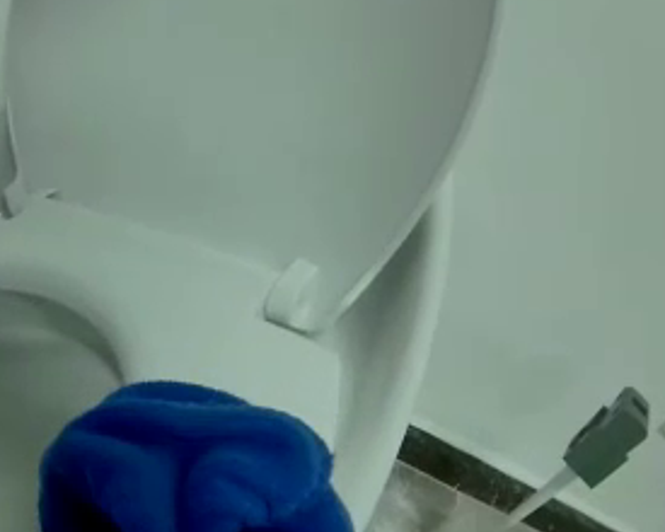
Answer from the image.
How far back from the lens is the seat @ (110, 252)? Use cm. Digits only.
20.7

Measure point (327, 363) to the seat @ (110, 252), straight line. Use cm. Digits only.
15.5

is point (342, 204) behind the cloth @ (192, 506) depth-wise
yes

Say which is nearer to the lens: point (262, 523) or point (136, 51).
point (262, 523)

